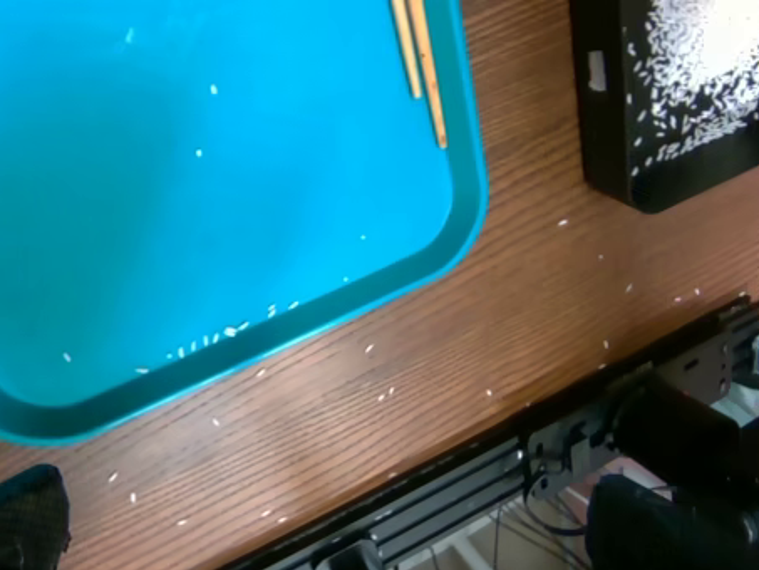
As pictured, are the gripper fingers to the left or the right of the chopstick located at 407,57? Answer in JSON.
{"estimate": "left"}
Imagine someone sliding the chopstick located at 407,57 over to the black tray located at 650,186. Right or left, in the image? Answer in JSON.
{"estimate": "right"}
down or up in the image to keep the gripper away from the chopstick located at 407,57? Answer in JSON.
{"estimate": "down"}
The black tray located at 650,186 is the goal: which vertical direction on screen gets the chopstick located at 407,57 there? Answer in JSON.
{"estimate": "down"}
